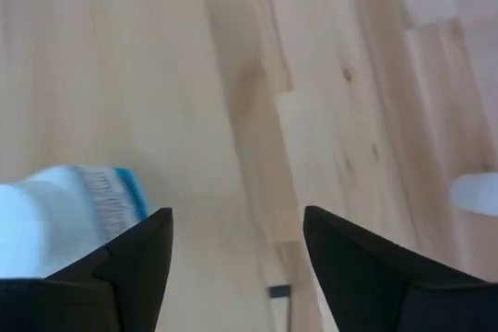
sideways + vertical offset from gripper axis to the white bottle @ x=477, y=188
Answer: Right 194 mm, then down 36 mm.
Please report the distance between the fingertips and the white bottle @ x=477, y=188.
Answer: Approximately 228 mm.
